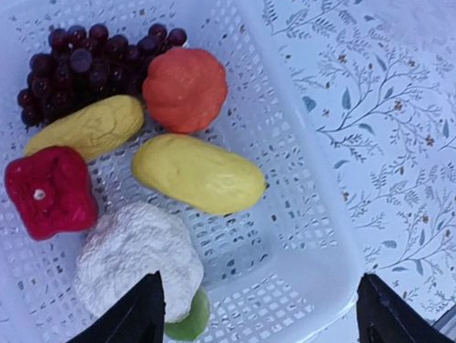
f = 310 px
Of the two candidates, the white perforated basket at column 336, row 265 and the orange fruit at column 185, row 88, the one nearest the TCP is the white perforated basket.
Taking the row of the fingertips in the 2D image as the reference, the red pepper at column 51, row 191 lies above it.
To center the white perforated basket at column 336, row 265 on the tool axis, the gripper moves 61mm right and 110mm down.
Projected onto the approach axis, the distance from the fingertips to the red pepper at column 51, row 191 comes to 87mm.
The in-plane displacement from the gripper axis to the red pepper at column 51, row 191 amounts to 150mm left and 30mm down.
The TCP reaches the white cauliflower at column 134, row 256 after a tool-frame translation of 92mm left, 80mm down and 80mm forward.
